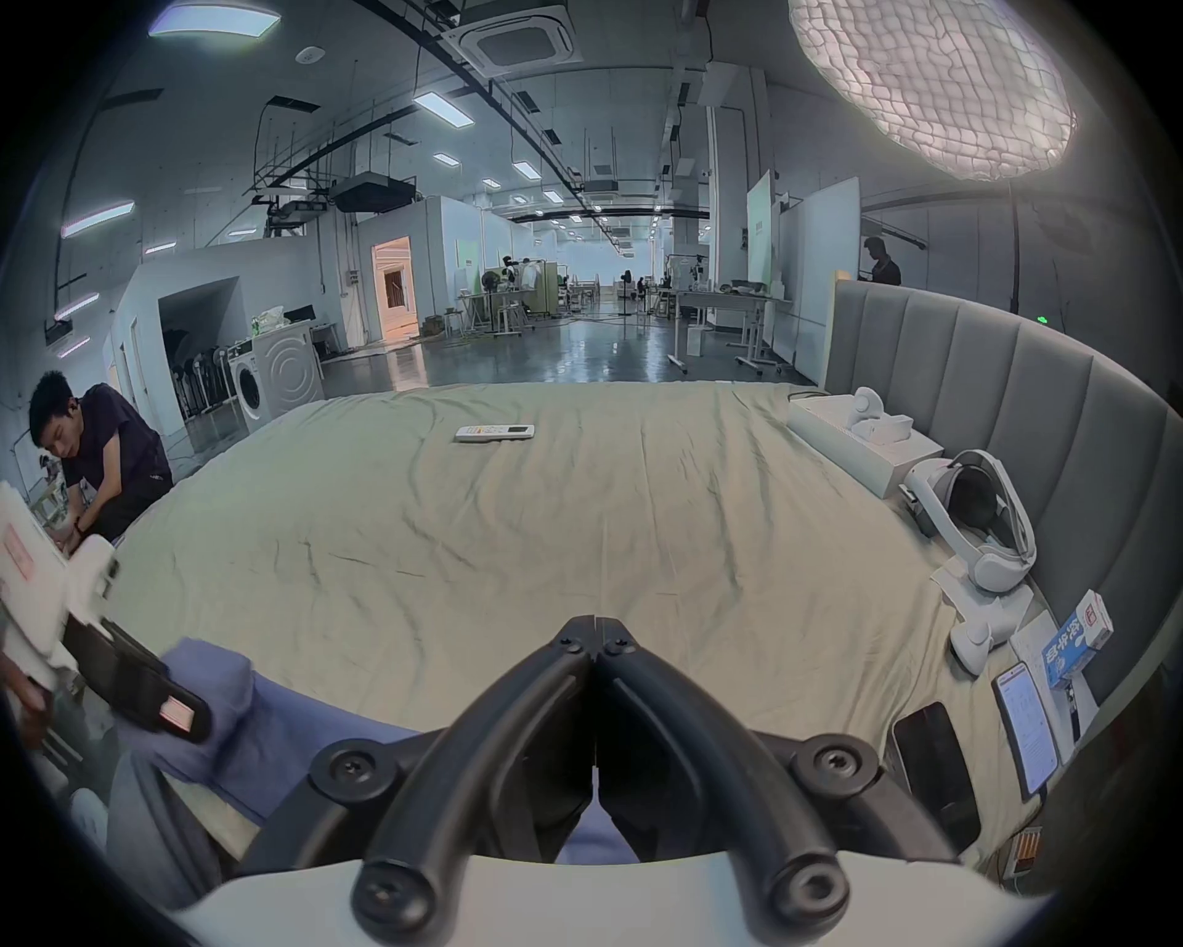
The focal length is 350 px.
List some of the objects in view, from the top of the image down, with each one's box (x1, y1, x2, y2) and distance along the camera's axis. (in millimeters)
grey metal table: [667, 290, 791, 375]; 2845 mm
white VR controller: [846, 387, 913, 445]; 507 mm
white box: [787, 395, 943, 498]; 573 mm
white remote control: [455, 425, 534, 443]; 670 mm

